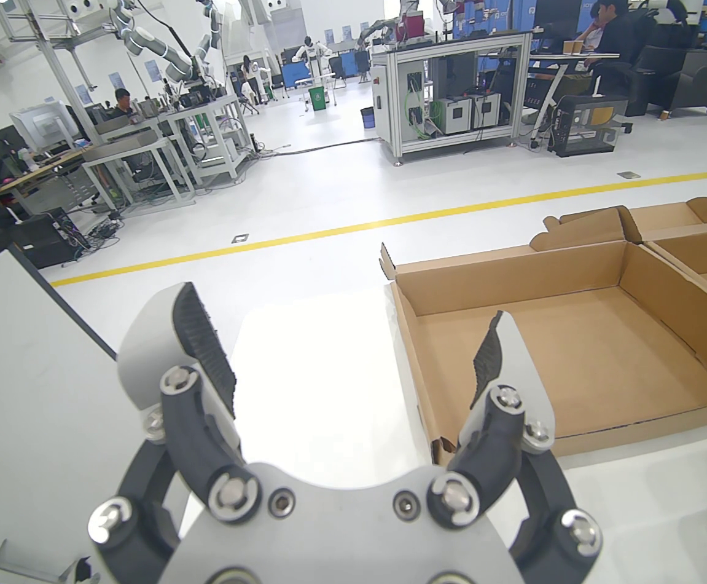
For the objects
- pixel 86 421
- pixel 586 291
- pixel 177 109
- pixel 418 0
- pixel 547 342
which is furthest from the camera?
pixel 177 109

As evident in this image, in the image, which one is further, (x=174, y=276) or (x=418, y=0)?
(x=418, y=0)

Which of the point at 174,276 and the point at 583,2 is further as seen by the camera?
the point at 583,2

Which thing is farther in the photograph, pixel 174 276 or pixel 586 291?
pixel 174 276

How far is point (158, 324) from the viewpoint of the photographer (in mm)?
86

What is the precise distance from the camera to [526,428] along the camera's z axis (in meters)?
0.078

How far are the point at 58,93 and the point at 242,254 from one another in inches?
145.54

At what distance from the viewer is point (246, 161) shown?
13.018 ft

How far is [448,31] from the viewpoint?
116.51 inches

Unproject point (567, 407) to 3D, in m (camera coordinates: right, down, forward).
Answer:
(0.213, 0.114, 0.286)

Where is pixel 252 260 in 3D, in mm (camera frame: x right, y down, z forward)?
(-691, -213, 1995)

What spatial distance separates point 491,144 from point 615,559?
345.8 centimetres

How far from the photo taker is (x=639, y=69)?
2542 mm

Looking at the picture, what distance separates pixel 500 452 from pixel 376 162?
334.2cm

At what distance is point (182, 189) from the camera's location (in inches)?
140.04

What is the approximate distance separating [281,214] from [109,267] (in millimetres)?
1484

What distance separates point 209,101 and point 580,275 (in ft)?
13.757

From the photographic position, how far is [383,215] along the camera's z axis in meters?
2.211

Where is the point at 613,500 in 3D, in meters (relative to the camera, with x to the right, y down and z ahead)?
(0.213, 0.169, 0.222)

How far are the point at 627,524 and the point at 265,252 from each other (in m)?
2.079

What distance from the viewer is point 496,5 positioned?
8.751ft

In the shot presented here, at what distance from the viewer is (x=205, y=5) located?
125.19 inches

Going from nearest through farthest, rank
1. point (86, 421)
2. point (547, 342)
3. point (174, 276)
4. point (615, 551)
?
point (615, 551), point (547, 342), point (86, 421), point (174, 276)
